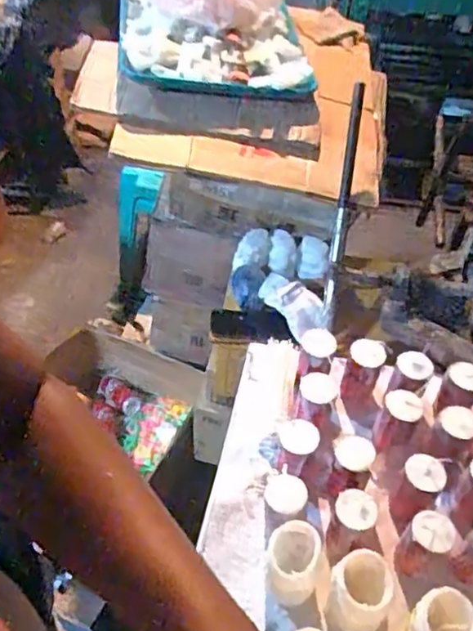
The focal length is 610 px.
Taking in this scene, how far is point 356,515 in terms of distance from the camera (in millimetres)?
709

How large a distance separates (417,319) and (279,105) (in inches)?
17.03

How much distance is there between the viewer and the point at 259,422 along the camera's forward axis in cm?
87.2

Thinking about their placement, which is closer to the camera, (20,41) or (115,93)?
(115,93)

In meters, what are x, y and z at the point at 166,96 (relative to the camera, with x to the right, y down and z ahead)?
(-0.117, -0.362, 1.016)

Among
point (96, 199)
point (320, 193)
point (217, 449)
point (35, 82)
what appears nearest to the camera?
point (320, 193)

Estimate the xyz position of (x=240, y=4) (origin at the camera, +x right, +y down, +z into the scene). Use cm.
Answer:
(0.7, -53.9, 106.7)

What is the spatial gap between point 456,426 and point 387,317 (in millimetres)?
254

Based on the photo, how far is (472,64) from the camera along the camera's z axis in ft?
5.821

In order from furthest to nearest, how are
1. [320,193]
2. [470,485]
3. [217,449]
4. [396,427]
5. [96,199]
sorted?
[96,199], [217,449], [320,193], [396,427], [470,485]

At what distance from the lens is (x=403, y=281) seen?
982 millimetres

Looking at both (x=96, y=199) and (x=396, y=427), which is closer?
(x=396, y=427)

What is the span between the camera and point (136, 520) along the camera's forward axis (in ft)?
1.225

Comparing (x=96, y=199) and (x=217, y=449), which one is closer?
(x=217, y=449)

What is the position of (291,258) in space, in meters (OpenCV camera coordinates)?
(0.097, -0.100, 1.081)

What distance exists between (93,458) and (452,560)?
1.856 feet

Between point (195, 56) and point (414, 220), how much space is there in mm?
1089

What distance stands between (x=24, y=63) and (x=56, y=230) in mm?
581

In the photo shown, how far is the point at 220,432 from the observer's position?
1296 mm

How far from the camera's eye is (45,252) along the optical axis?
215.9cm

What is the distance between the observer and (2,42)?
1653 millimetres

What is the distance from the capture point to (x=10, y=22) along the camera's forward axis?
1655 millimetres

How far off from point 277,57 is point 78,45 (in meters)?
1.257
